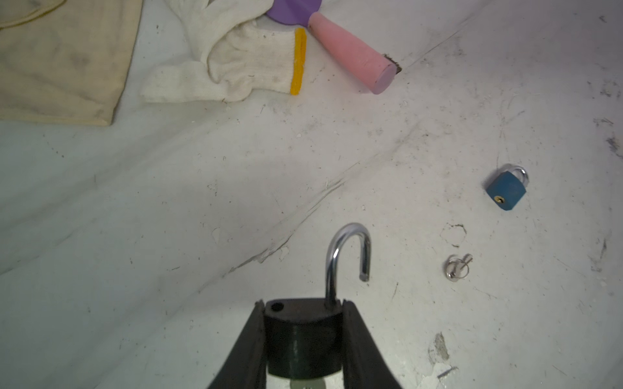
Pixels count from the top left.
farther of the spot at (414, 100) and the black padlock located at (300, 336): the spot at (414, 100)
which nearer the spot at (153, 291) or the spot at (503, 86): the spot at (153, 291)
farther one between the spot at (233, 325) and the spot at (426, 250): the spot at (426, 250)
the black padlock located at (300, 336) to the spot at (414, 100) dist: 226 mm
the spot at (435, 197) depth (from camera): 200 mm
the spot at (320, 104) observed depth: 211 mm
